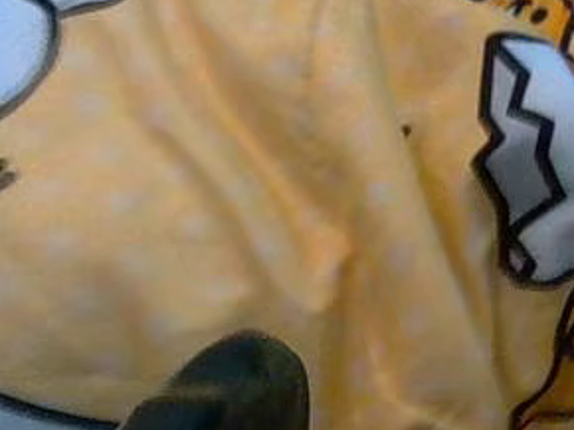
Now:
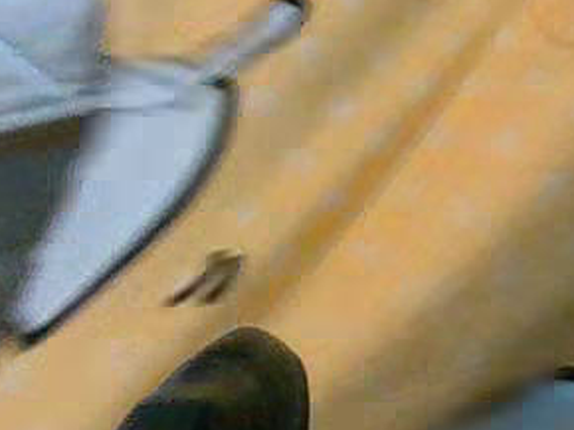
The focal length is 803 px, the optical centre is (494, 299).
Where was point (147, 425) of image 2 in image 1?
on the gripper
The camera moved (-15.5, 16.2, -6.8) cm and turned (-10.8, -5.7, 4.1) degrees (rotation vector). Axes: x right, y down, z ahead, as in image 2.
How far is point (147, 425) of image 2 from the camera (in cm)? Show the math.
Same point in image 1: it moves with the camera, so can't triangulate
Estimated depth ≈ 7.2 cm
